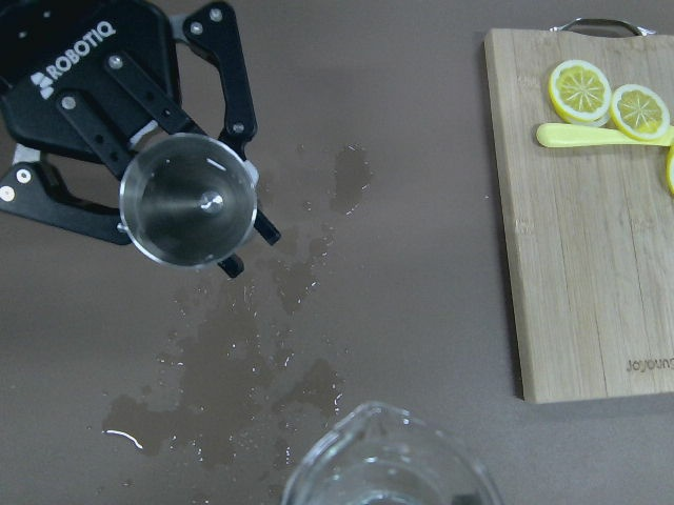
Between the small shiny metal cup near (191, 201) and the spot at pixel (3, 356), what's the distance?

27.7 cm or so.

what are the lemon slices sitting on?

They're on the wooden cutting board.

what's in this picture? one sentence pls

A black robot gripper holds a metal cup over a wet brownish-grey surface, with a clear glass container and a wooden cutting board nearby.

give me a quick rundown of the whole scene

A Robotiq gripper at the upper left is holding a shiny metal cup above a brownish-grey surface with spilled liquid on it. On the right there's a light wooden board with lemon slices and a yellow-handled utensil. A clear glass container with a pouring lip is partly visible at the bottom.

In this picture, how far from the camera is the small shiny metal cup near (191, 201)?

Estimated at 18.2 cm.

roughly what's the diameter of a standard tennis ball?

About 6.7 cm.

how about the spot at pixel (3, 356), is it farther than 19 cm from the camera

Yes.

